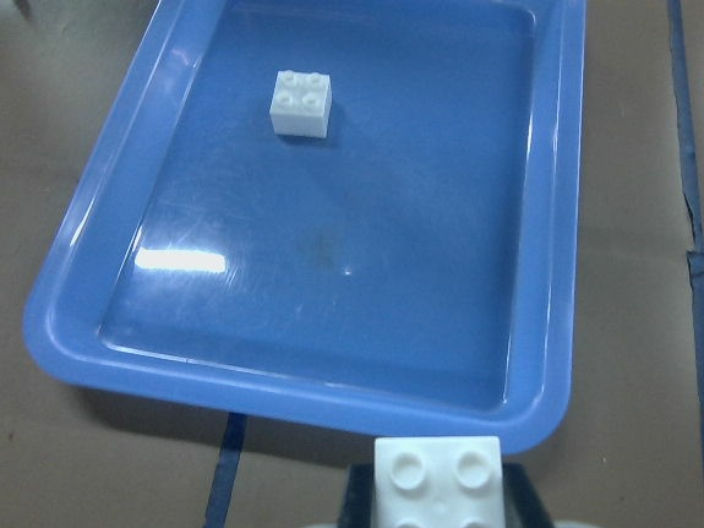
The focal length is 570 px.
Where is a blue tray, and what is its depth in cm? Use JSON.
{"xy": [371, 278], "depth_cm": 31.8}
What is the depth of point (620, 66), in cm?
38.5
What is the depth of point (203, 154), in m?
0.348
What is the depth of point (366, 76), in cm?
37.5
